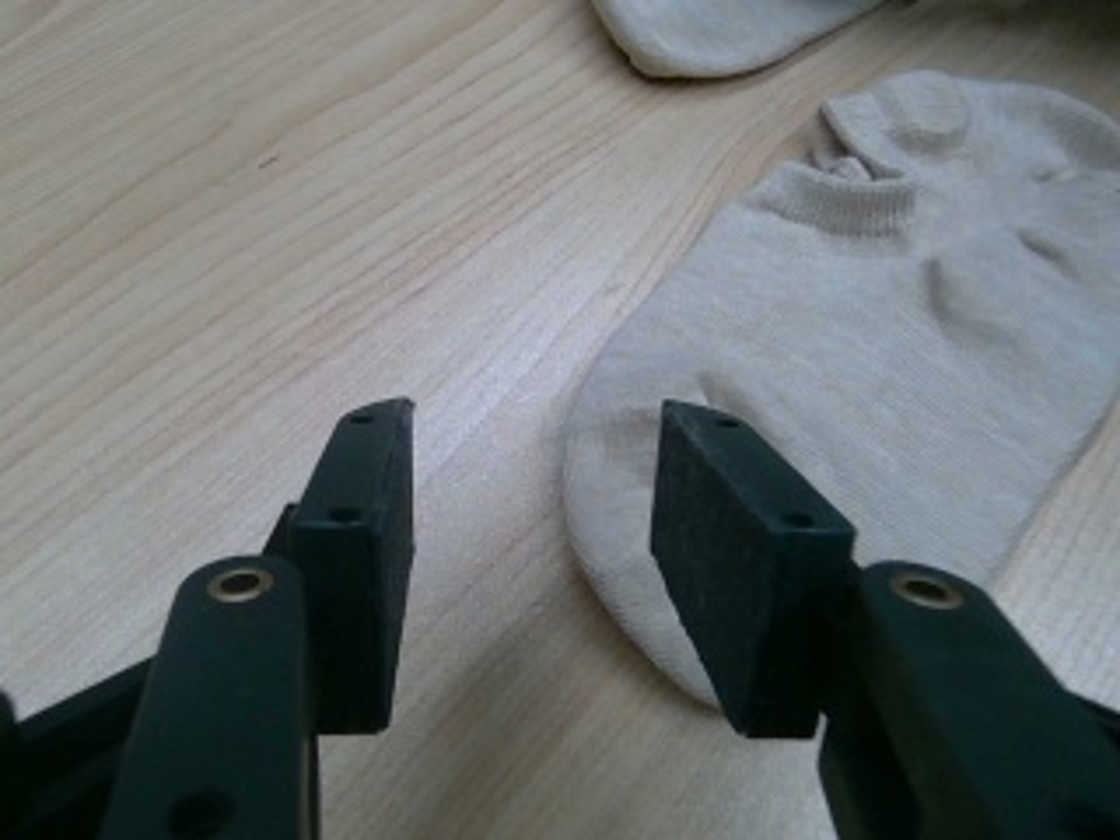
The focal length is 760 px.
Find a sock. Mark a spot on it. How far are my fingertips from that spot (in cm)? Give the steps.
Where the fingertips would meet: at (527, 470), depth ≈ 11.4 cm
Sock: at (897, 309), depth ≈ 16.4 cm
Ahead = object depth - fingertip depth = 16.4 - 11.4 = 5.0 cm
Right of the fingertips ≈ 8.5 cm
Down from the fingertips ≈ -3.1 cm
Straight-line distance = sqrt(ahead^2 + right^2 + down^2) = sqrt(5.0^2 + 8.5^2 + (-3.1)^2) = 10.3 cm
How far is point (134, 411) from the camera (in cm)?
16.0
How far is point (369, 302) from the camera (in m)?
0.17
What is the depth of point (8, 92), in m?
0.22
